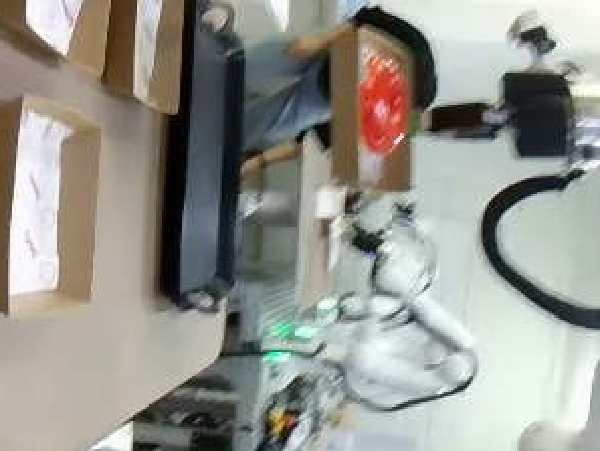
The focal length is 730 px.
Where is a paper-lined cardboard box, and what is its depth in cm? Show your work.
Pixel: (43, 229)
Opposite edges: (31, 315), (44, 99)
Size in the image = sqrt((44 - 31)**2 + (315 - 99)**2) = 216 px
Physical size ~ 15.7 cm
Depth = focal length * physical size / size in the image = 730 * 15.7 / 216 = 53.1 cm
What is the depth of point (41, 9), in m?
0.50
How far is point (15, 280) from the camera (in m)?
0.51
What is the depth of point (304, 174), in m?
2.46
